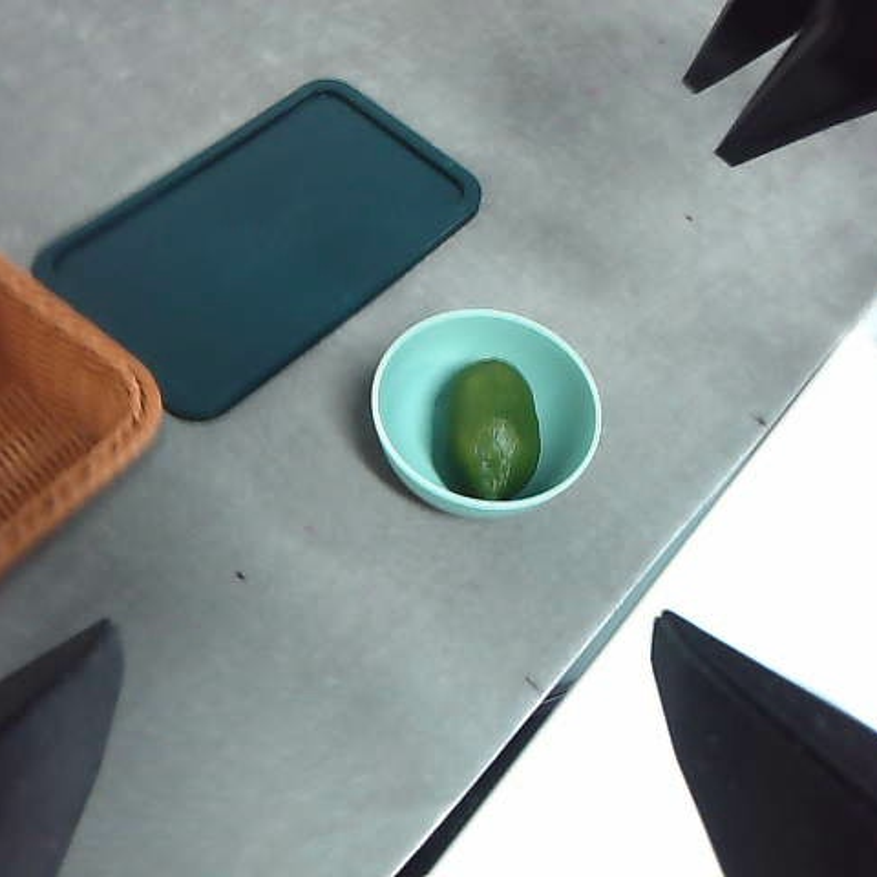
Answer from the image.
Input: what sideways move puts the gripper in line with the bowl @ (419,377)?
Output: 1.6 centimetres right
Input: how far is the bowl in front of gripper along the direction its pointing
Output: about 34.8 centimetres
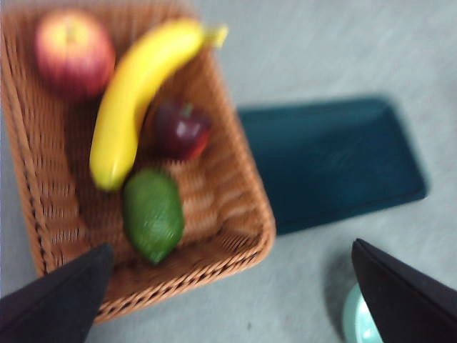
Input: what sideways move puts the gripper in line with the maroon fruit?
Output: 5.1 centimetres left
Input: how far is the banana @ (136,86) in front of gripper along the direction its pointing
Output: about 22.4 centimetres
